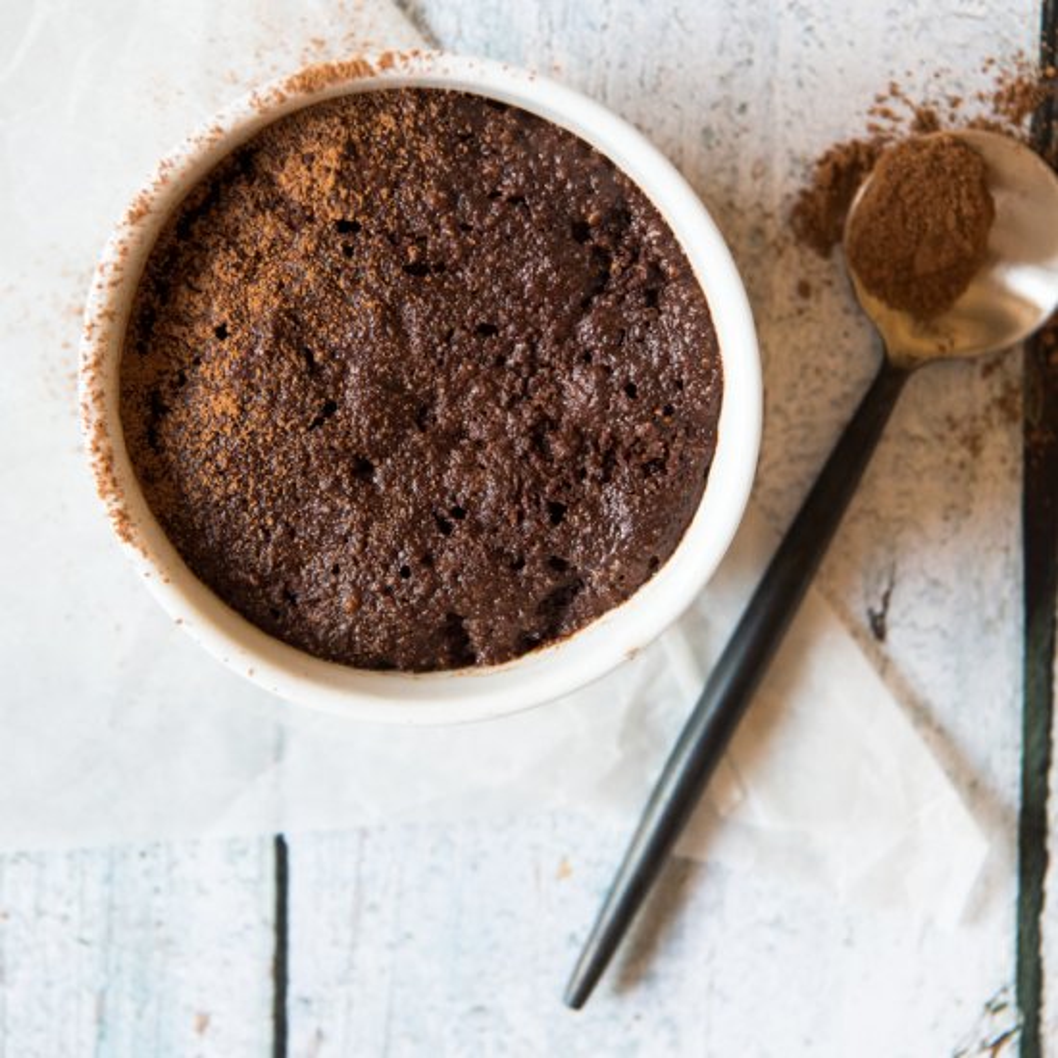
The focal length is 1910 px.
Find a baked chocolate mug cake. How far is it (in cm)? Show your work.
Location: (422, 383)
Edges: (133, 308), (710, 458)
Span in pixels = √((710 - 133)² + (458 - 308)²) = 596 px
Actual span ≈ 7.8 cm
Depth = focal length · actual span / span in pixels = 1910 · 7.8 / 596 = 25.0 cm
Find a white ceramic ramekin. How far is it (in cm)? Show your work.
Location: (428, 687)
Edges: (127, 214), (693, 595)
Span in pixels = √((693 - 127)² + (595 - 214)²) = 682 px
Actual span ≈ 8.9 cm
Depth = focal length · actual span / span in pixels = 1910 · 8.9 / 682 = 24.9 cm
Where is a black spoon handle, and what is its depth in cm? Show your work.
Location: (733, 678)
Edges: (572, 1007), (895, 372)
Span in pixels = √((895 - 572)² + (1007 - 372)²) = 712 px
Actual span ≈ 10.5 cm
Depth = focal length · actual span / span in pixels = 1910 · 10.5 / 712 = 28.2 cm
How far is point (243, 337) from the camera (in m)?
0.249
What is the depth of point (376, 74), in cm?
24.5
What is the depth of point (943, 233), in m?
0.276
